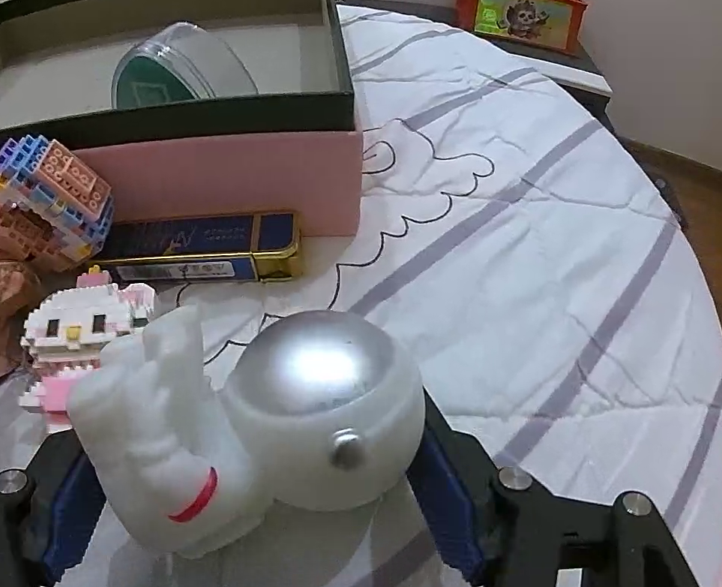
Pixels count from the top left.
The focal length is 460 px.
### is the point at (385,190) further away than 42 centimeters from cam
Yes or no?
no

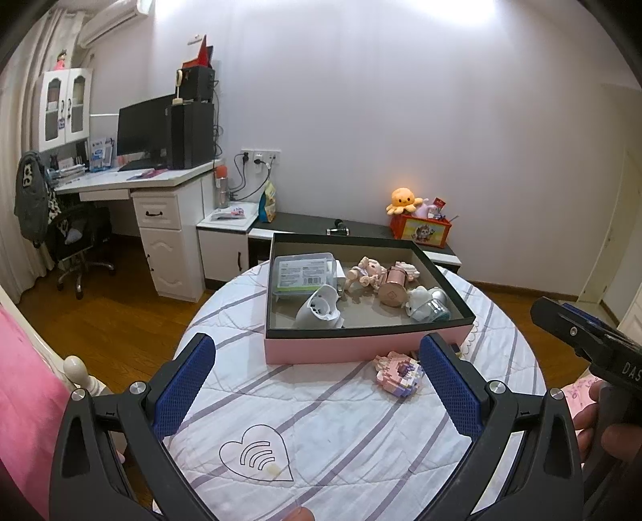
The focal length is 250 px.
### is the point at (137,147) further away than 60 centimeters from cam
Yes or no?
yes

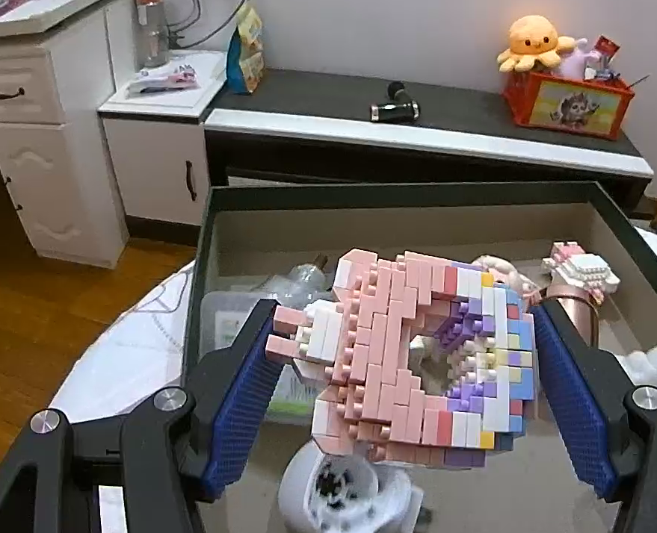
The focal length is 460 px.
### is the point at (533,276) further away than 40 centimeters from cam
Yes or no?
no

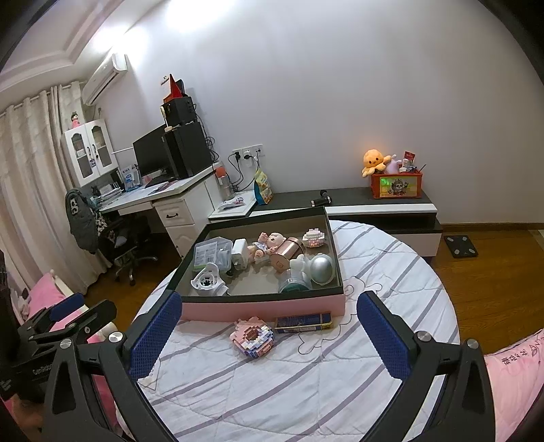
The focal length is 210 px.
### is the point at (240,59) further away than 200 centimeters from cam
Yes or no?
no

